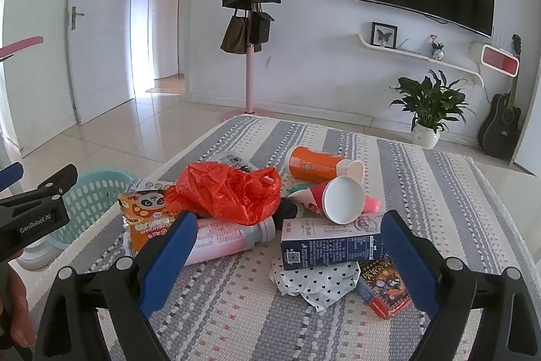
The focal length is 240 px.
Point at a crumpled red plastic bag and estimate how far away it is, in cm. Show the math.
Location: (226, 191)
Endpoints: (220, 220), (226, 163)
Span in the image = √((226 - 220)² + (220 - 163)²) = 57 px
True span ≈ 5.6 cm
Depth = focal length · true span / span in the image = 240 · 5.6 / 57 = 23.6 cm
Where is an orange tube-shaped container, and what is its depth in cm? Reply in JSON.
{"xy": [320, 164], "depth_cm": 34.5}
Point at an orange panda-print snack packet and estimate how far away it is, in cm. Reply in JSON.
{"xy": [148, 220], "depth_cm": 21.7}
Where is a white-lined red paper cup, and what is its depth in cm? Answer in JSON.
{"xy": [339, 199], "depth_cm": 24.5}
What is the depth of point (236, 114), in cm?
174.4
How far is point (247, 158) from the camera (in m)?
0.450
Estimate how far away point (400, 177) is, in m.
0.424
